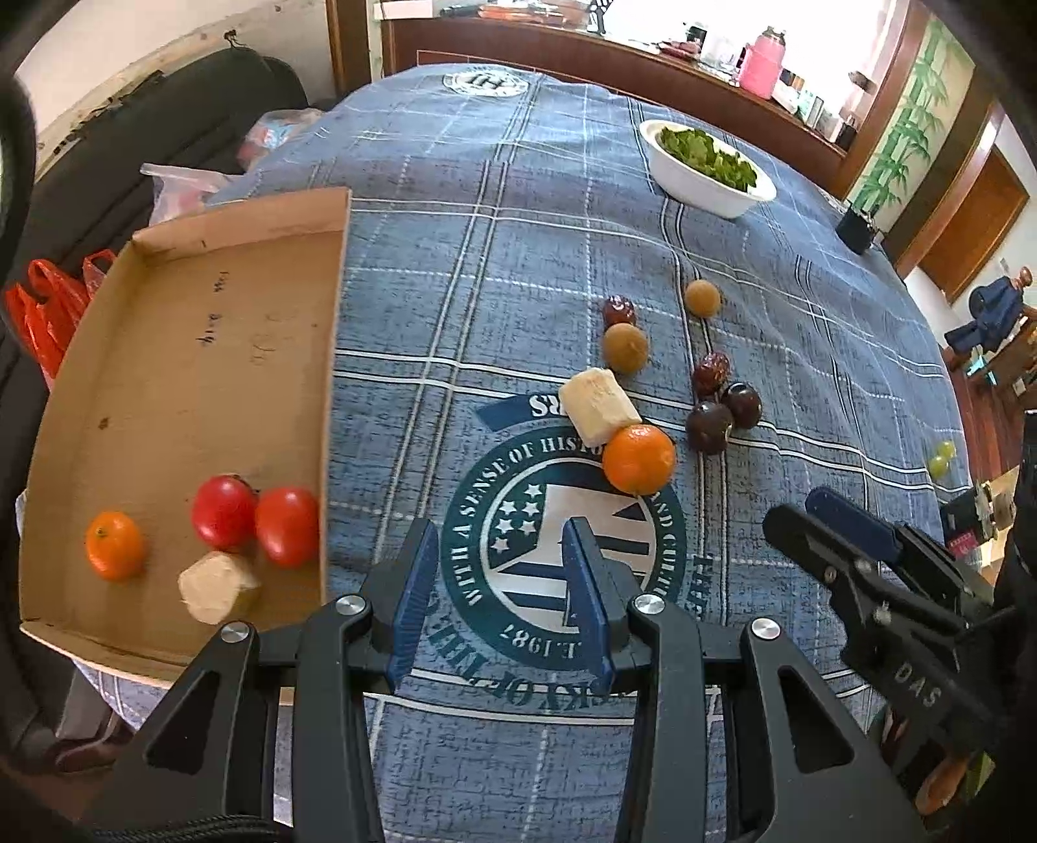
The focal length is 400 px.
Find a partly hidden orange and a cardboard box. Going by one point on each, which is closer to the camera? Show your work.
Partly hidden orange: pixel (639, 458), depth ~ 16.7 cm
Cardboard box: pixel (196, 370), depth ~ 18.9 cm
Compare the depths: 16.7 < 18.9
Closer to the camera: partly hidden orange
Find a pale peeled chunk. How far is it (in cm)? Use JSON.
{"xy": [218, 587], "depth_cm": 12.2}
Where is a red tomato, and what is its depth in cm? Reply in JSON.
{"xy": [286, 513], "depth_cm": 14.1}
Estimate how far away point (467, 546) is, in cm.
17.1
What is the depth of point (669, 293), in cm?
25.3
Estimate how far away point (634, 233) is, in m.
0.27
